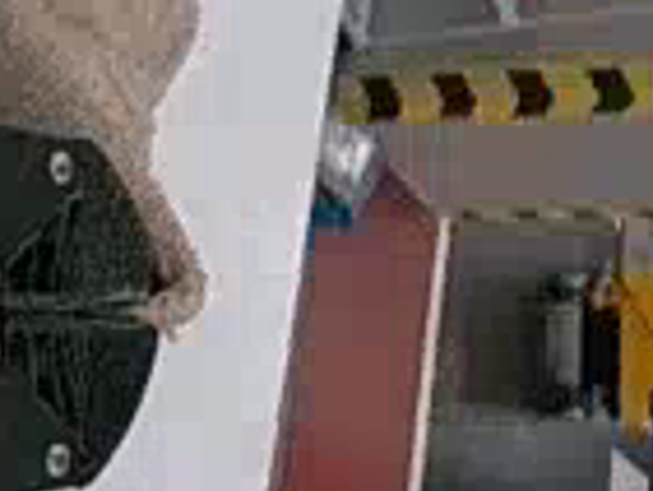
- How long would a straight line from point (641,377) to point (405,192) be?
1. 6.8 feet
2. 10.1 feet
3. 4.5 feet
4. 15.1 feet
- 1.
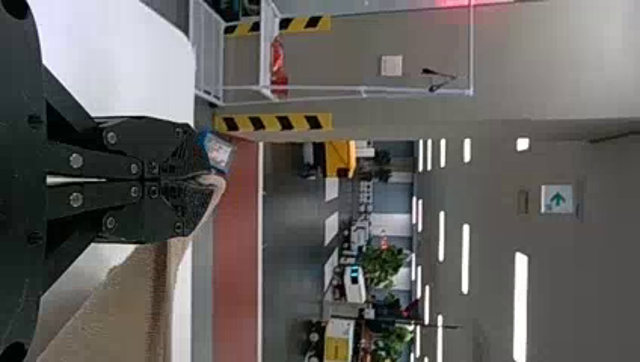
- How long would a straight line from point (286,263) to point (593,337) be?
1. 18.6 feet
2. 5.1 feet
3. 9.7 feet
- 3.
